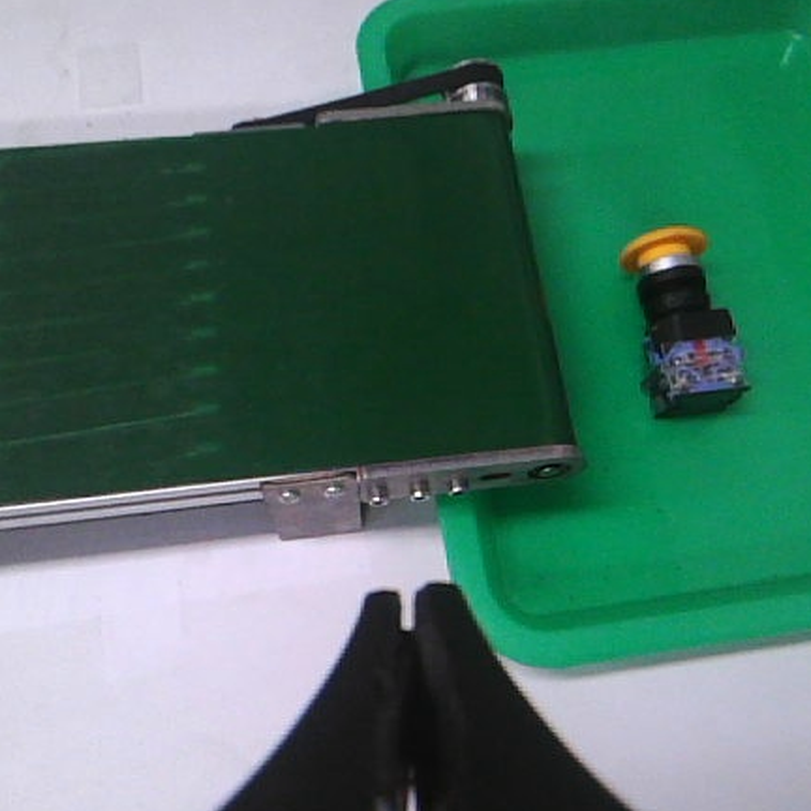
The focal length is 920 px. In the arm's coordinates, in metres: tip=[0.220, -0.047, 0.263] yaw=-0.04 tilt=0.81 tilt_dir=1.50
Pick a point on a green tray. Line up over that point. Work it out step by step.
Green tray: at (744, 109)
Where the gripper would land: (414, 791)
Error right in the picture ≈ 0.172 m
Error up in the picture ≈ 0.320 m
Picture right, in the arm's axes = (cos(yaw), sin(yaw)) = (cos(-0.04), sin(-0.04)) = (0.999, -0.040)
Picture up, in the arm's axes = (-sin(yaw), cos(yaw)) = (0.040, 0.999)
Move = error right × picture right + error up × picture up = 0.172 × (0.999, -0.040) + 0.320 × (0.040, 0.999) = (0.185, 0.313) m
Goal = tip + move = (0.220, -0.047) + (0.185, 0.313) = (0.405, 0.266) m
Length of the move = √(0.185² + 0.313²) = 0.364 m
Lined up before moving (within 0.02 m)? 0.364 ≥ 0.02, so no
